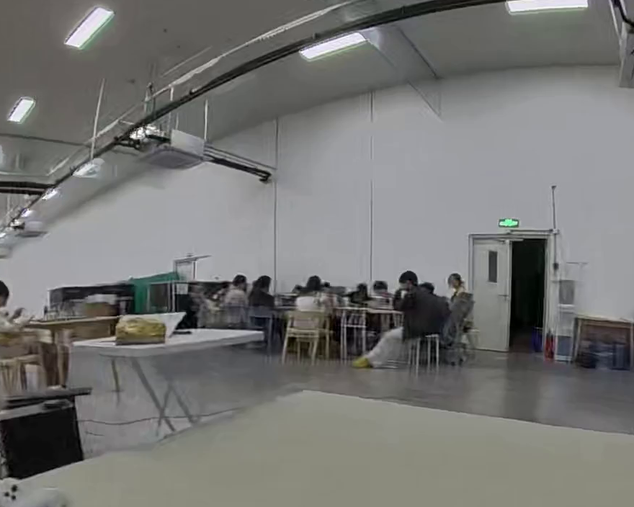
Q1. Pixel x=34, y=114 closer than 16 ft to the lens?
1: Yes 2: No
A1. 2

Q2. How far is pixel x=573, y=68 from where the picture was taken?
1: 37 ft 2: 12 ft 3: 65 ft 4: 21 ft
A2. 4

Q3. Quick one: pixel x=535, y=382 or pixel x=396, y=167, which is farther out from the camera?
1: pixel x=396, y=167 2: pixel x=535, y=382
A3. 1

